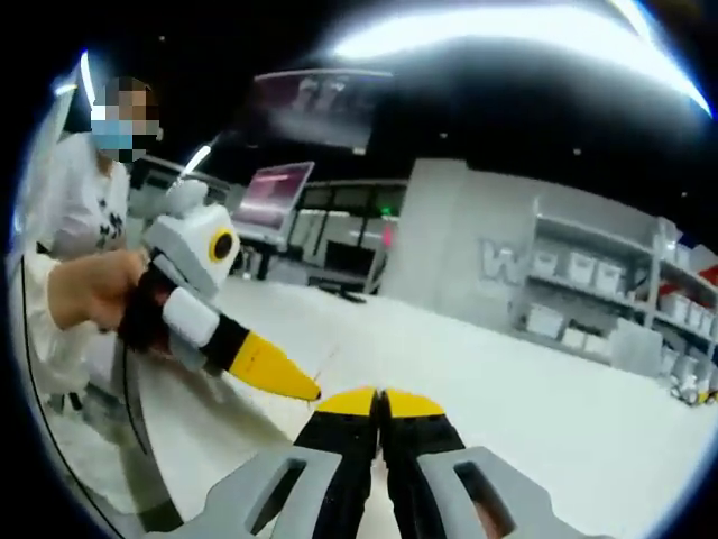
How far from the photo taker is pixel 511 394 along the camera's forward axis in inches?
11.27

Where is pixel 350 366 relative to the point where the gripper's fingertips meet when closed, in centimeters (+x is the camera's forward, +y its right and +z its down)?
(15.6, -4.1, 5.6)

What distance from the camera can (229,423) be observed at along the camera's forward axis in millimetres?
116

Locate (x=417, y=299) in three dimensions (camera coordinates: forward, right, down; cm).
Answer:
(309.4, 57.4, 27.7)

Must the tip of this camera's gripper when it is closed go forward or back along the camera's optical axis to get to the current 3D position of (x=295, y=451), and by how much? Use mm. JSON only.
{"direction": "back", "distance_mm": 72}

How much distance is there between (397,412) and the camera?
3.17 inches

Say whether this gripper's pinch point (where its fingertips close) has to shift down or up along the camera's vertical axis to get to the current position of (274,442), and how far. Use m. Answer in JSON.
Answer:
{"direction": "down", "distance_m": 0.052}

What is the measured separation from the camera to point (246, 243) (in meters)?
0.60

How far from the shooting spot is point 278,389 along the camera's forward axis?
0.406 ft

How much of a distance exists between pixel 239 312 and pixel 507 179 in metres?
3.28

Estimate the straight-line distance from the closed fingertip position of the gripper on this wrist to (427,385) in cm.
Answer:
18.4

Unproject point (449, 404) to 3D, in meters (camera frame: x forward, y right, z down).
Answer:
(0.236, 0.086, 0.146)

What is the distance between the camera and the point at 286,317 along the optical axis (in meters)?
0.41

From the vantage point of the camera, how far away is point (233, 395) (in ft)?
0.49

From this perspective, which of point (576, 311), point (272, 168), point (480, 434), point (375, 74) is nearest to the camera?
point (480, 434)

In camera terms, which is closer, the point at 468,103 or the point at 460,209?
the point at 468,103

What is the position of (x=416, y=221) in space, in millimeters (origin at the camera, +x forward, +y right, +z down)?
(3245, 597, -795)

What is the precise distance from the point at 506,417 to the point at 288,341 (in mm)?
299

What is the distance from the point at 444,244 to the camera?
2970 millimetres

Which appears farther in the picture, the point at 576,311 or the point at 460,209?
the point at 460,209

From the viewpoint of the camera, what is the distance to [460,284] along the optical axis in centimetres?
278.4

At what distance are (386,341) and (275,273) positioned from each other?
2545mm

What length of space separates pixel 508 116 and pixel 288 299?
306.5 cm

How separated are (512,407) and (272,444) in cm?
29.0

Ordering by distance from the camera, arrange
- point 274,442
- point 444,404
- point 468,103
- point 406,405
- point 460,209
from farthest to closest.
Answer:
point 460,209 → point 468,103 → point 444,404 → point 274,442 → point 406,405

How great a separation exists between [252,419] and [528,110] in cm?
318.5

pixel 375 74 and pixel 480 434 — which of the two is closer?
pixel 480 434
